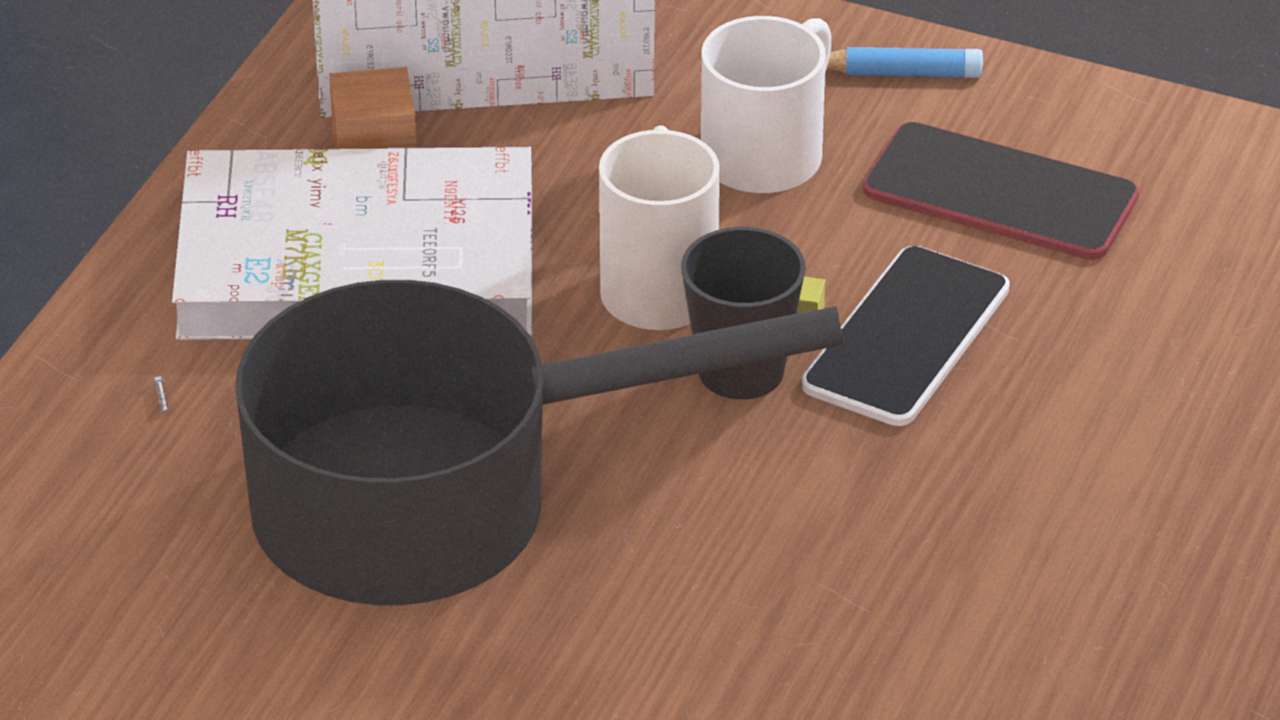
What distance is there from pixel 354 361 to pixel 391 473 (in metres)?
0.07

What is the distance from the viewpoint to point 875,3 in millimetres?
4038

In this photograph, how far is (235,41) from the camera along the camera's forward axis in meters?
3.99

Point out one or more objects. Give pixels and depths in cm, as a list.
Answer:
- mug (653, 223): 247.9 cm

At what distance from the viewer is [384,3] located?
263.3 centimetres

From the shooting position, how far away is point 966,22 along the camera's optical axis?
4.02m

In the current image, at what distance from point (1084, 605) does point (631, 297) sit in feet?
1.14

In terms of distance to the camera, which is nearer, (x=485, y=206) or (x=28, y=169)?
(x=485, y=206)

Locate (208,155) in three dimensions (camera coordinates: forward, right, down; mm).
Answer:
(2610, -264, -125)

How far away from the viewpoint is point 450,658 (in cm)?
232.5

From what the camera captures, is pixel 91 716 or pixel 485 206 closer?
pixel 91 716

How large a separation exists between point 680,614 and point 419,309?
23.7 cm

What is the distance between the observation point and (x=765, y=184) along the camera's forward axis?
2625 millimetres

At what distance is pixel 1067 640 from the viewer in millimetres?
2335

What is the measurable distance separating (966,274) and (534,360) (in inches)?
12.58

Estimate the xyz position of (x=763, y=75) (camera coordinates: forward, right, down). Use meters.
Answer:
(2.661, 0.077, -0.177)

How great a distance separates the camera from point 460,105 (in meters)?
2.69

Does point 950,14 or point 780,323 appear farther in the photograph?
point 950,14
